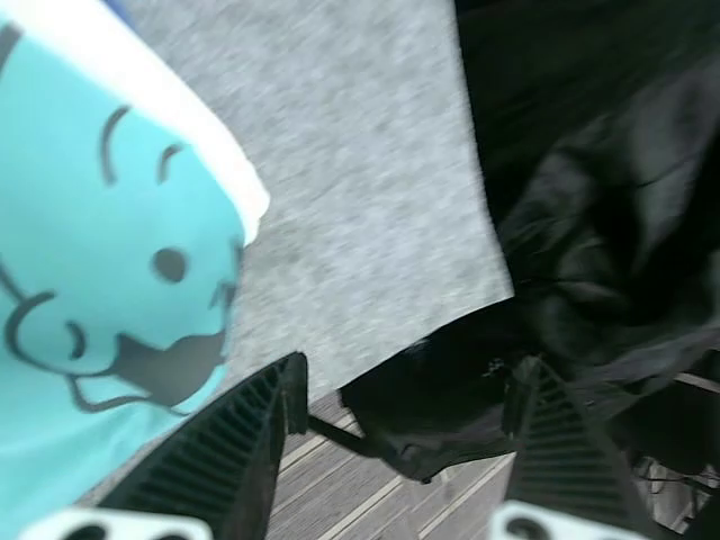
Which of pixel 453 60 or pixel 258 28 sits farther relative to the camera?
pixel 453 60

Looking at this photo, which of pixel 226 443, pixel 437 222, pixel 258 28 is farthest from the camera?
pixel 437 222

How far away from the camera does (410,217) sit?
10.29 inches

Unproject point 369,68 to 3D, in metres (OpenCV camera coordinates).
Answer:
(0.008, -0.091, 0.238)

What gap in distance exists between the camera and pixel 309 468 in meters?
1.005

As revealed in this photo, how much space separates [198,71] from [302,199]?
0.216 ft

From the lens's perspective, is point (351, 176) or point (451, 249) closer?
point (351, 176)

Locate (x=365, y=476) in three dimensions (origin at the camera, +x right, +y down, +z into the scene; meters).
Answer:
(0.027, 0.452, 1.089)

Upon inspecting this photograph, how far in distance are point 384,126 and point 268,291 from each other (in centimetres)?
9.6

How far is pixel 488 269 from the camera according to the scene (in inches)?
11.81

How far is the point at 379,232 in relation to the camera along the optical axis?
25.2 cm

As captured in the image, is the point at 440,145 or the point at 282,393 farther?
the point at 440,145

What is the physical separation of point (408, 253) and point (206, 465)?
0.189 metres

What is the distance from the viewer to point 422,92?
255mm

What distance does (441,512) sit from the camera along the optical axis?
4.107 feet

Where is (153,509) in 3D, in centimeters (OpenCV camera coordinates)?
(-3.0, 3.7, 7.8)

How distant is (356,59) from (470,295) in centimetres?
14.4

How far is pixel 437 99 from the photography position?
260mm

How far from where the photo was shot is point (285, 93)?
21.8 cm

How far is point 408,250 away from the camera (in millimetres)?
265

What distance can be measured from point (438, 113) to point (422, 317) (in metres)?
0.108

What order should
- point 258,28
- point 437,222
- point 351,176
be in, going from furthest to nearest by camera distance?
1. point 437,222
2. point 351,176
3. point 258,28

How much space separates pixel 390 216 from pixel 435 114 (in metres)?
0.058
